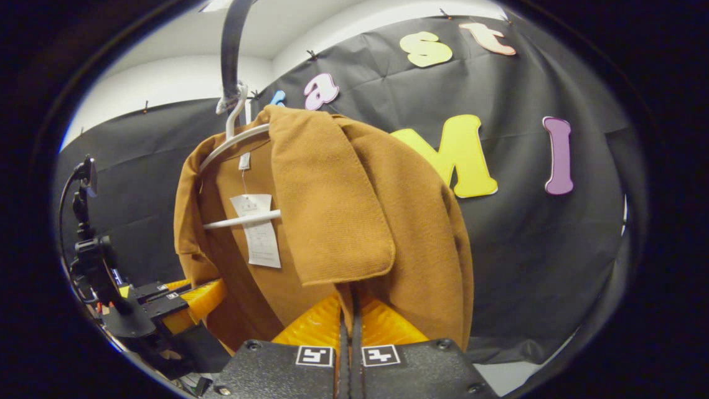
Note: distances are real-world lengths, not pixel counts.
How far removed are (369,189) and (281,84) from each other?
4.316ft

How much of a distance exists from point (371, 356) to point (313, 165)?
0.117 m

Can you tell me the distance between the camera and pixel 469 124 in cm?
53.0

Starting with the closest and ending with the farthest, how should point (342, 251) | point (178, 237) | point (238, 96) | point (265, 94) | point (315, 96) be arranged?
point (342, 251) → point (178, 237) → point (238, 96) → point (315, 96) → point (265, 94)

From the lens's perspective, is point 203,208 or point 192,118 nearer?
point 203,208

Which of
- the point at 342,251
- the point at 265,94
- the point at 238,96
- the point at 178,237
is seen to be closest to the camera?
the point at 342,251

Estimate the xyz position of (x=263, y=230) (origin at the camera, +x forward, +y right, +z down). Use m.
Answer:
(0.182, -0.091, 0.034)

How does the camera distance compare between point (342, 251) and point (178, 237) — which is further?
point (178, 237)

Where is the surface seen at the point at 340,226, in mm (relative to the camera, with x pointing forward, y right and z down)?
(105, -8, 17)

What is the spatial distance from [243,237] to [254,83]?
6.913ft

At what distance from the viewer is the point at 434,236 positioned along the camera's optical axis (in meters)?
0.106

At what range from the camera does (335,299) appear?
0.116 meters

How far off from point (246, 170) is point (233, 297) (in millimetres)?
172

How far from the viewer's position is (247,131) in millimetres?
171

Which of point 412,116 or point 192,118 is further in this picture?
point 192,118

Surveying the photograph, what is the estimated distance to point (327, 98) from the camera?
0.838m

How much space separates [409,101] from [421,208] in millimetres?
700

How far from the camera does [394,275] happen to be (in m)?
0.109

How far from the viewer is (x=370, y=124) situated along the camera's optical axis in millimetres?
733

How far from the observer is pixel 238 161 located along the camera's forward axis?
19.1 centimetres

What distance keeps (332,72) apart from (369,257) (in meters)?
1.054

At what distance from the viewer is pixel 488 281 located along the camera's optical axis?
0.535 m

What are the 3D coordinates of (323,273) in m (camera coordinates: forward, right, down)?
(0.098, -0.016, 0.044)
